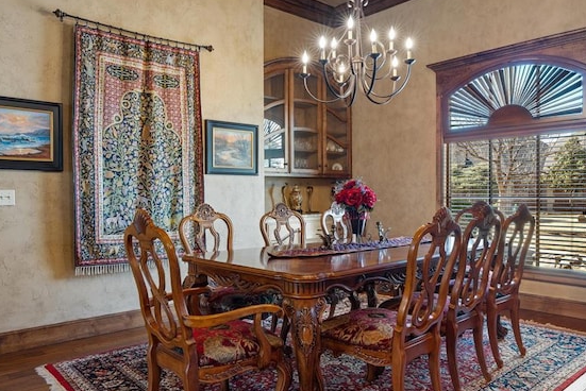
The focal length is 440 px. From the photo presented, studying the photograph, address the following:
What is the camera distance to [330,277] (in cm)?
202

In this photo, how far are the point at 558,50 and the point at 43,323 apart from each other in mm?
5015

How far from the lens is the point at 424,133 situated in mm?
5155

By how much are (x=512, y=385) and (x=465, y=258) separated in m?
0.87

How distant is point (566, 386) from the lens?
2.51 m

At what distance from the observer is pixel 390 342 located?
6.67ft

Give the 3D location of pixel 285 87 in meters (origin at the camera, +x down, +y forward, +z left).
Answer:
(-1.32, 5.38, 0.09)

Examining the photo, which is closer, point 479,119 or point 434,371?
point 434,371

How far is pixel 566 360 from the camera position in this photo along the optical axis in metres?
2.88

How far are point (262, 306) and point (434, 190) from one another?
368cm

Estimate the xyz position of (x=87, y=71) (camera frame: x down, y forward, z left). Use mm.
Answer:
(-972, 3451, 1611)

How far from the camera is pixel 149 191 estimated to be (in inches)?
148

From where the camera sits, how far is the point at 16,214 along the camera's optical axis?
322 cm

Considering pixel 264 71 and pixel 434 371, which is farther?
pixel 264 71

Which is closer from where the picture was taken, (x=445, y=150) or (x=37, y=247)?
(x=37, y=247)

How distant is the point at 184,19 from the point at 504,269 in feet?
11.2

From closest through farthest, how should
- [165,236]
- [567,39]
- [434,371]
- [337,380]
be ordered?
[165,236] → [434,371] → [337,380] → [567,39]

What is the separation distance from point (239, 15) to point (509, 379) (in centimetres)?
394

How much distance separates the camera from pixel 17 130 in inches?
126

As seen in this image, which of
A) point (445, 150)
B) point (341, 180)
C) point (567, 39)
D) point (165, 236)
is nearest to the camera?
point (165, 236)

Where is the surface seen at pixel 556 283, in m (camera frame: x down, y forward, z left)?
(0.83, 4.12, -2.48)

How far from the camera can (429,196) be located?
202 inches

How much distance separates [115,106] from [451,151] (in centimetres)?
352
